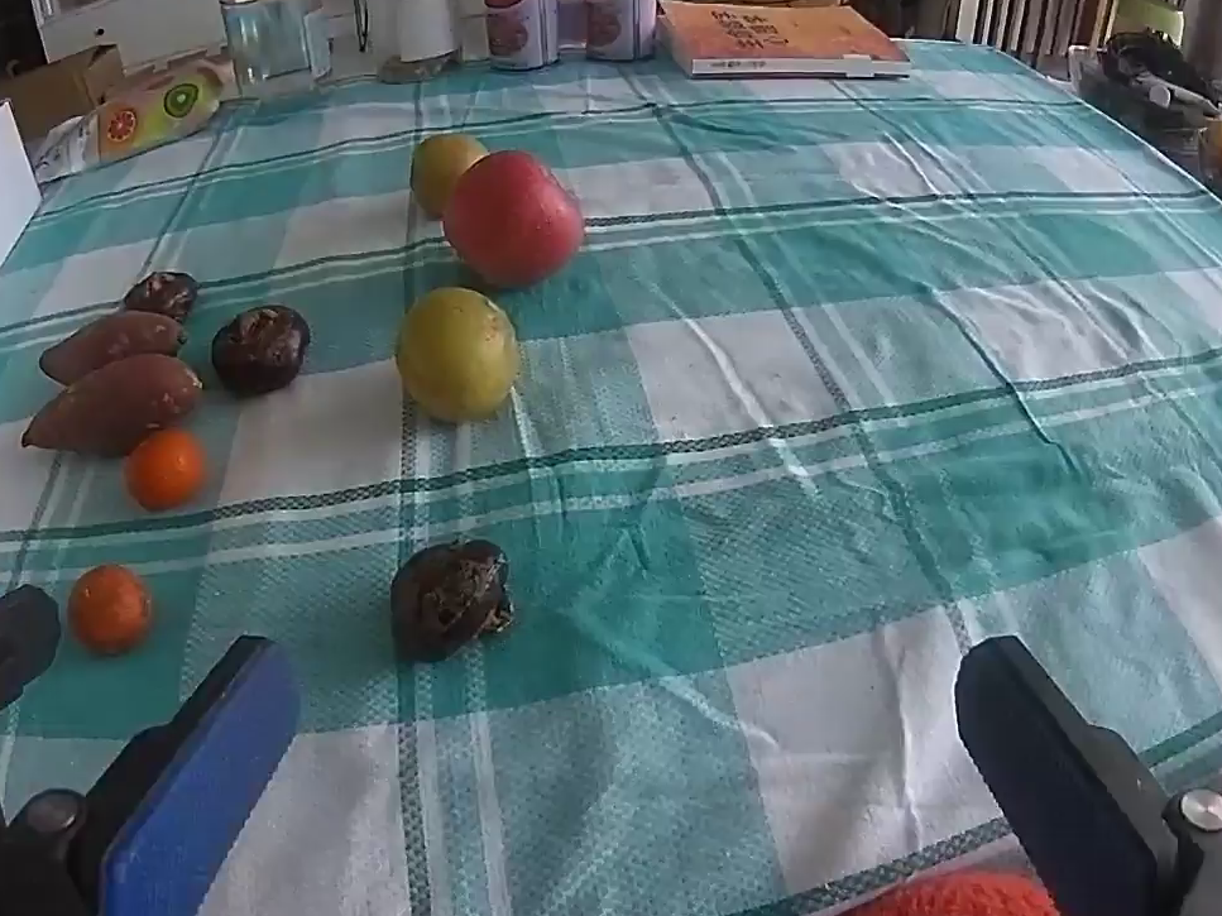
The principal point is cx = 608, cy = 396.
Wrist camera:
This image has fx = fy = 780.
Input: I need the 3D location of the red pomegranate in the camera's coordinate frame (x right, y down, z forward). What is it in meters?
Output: (-0.052, -0.090, 0.342)
